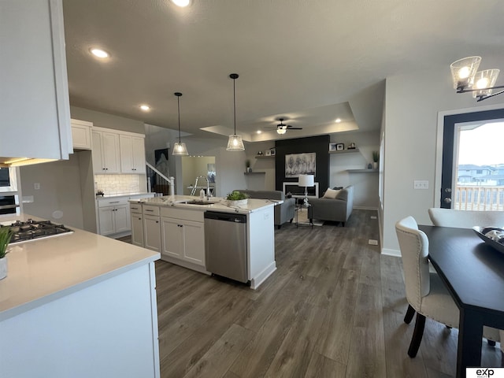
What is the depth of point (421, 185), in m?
3.04
